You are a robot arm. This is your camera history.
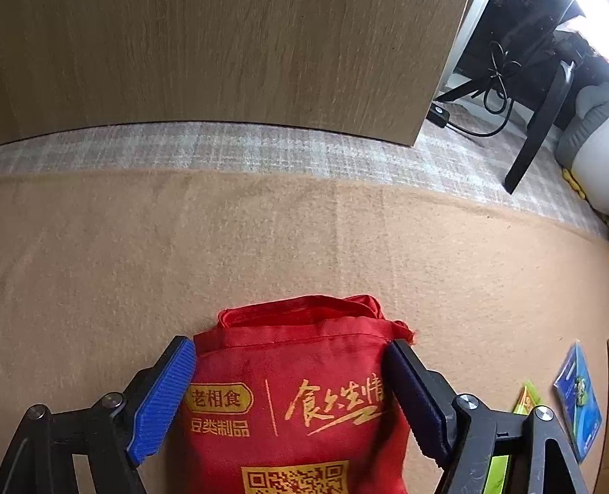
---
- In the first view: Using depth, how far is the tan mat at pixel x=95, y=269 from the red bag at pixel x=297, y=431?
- Approximately 14.7 centimeters.
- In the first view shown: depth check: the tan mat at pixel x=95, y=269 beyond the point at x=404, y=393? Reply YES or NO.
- YES.
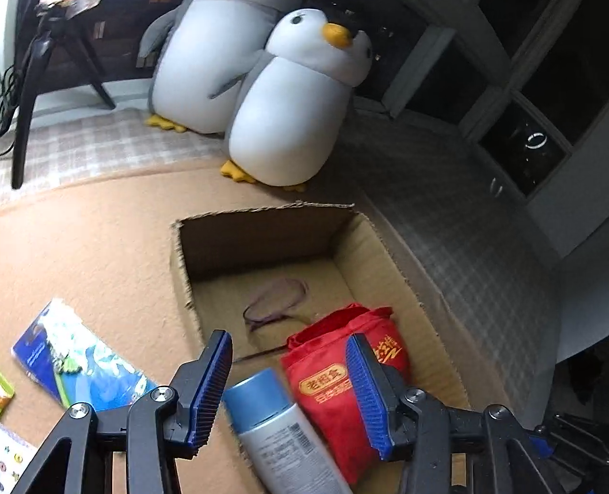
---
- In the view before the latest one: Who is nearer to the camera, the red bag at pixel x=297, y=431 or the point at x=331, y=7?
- The red bag at pixel x=297, y=431 is nearer.
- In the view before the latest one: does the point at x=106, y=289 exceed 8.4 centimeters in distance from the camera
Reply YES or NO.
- YES.
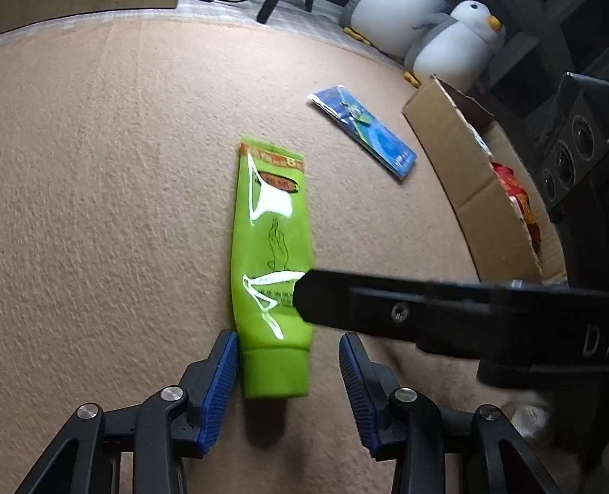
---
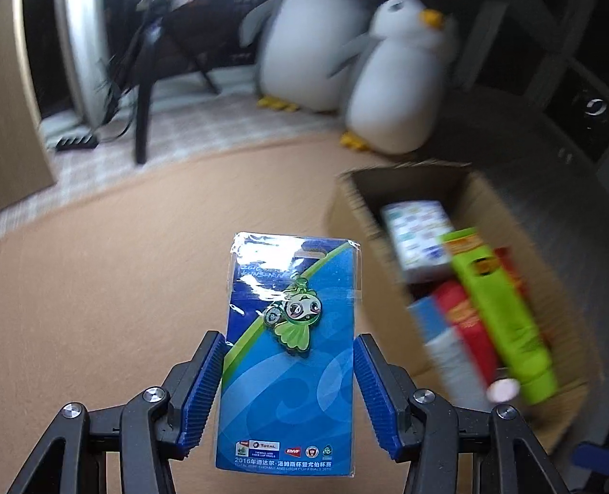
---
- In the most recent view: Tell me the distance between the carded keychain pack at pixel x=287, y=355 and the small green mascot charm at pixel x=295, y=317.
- 1.6 centimeters or so.
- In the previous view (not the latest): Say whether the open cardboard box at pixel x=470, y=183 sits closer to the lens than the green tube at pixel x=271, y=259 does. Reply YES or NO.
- NO.
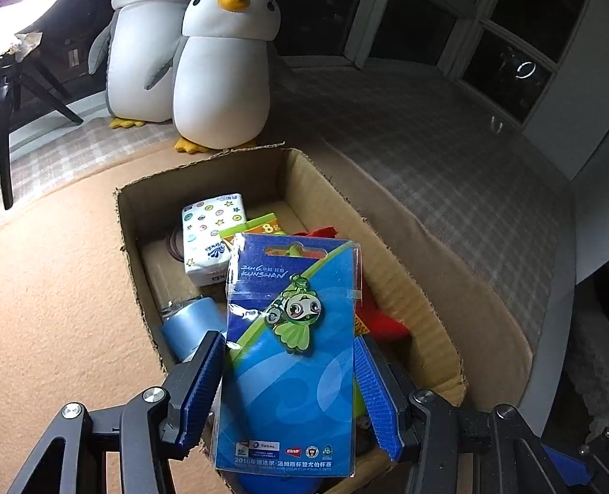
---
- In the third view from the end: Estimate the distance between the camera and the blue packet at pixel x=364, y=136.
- The blue packet at pixel x=364, y=136 sits about 25.7 centimeters away.
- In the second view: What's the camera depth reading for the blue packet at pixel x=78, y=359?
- It's 15.2 centimeters away.
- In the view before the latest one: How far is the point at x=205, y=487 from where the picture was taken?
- About 13.8 centimeters from the camera.
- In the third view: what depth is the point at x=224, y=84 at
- It's 21.6 centimeters away.
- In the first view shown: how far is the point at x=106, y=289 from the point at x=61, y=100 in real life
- roughly 19.2 centimeters
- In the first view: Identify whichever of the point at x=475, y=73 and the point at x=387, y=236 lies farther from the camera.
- The point at x=475, y=73 is farther.
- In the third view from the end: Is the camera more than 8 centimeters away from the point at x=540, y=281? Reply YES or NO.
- YES.
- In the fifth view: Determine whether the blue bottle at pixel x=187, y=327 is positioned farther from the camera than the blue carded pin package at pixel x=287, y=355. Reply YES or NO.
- YES.
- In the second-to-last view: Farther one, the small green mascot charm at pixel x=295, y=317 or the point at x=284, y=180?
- It's the point at x=284, y=180.
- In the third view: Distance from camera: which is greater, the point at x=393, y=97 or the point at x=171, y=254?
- The point at x=393, y=97 is further.
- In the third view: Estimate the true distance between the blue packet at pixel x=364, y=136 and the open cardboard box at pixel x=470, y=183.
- The distance is about 12.0 centimeters.
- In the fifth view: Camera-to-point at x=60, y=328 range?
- I'd estimate 18.4 centimeters.
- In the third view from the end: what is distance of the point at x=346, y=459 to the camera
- Looks like 13.0 centimeters.
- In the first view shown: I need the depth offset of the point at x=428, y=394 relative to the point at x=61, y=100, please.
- My estimate is -9.2 centimeters.
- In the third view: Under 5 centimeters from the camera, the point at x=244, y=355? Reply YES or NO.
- NO.
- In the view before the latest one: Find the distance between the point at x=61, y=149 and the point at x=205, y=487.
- I get 44.5 centimeters.
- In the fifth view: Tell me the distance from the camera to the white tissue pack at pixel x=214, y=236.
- Depth: 22.9 centimeters.
